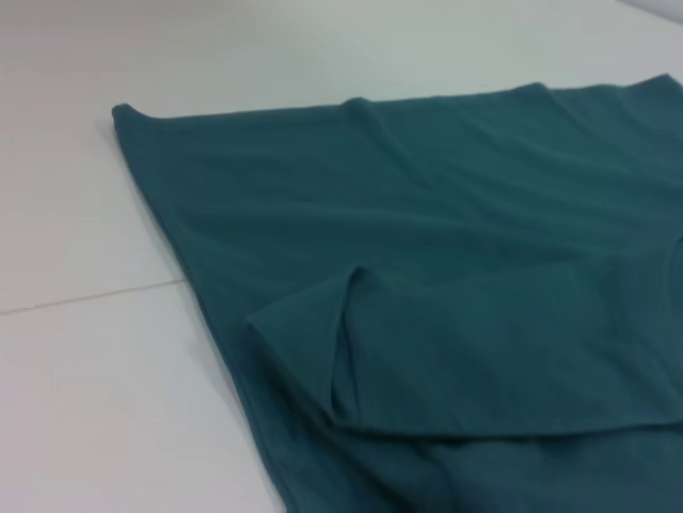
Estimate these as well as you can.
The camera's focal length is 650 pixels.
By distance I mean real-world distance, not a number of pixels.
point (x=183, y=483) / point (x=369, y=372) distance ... 88 millimetres
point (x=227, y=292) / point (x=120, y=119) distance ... 203 millimetres
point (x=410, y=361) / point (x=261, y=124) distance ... 248 millimetres
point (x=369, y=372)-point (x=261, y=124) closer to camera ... point (x=369, y=372)
